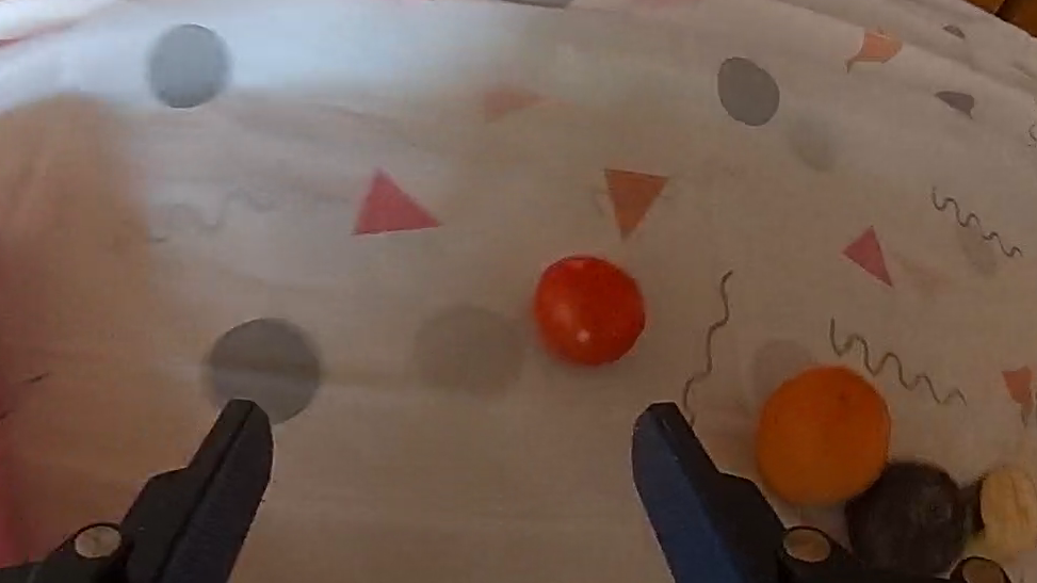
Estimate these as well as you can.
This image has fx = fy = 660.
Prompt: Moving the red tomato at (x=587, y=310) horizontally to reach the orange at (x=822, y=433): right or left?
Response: Right.

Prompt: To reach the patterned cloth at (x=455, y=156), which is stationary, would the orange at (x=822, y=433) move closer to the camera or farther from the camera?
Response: Farther.

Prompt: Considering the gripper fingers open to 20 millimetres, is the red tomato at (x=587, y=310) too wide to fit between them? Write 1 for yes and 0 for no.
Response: 1

